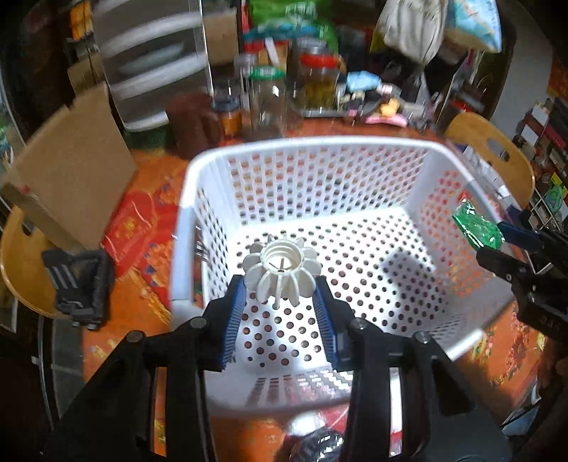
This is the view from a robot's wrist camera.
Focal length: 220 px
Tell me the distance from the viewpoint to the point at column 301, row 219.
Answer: 0.282 m
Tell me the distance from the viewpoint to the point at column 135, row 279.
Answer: 0.245 m
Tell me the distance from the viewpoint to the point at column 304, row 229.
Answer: 0.278 m
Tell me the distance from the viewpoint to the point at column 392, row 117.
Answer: 0.448 m
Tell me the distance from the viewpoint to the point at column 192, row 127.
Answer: 0.327 m
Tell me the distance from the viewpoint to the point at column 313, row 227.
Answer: 0.279 m
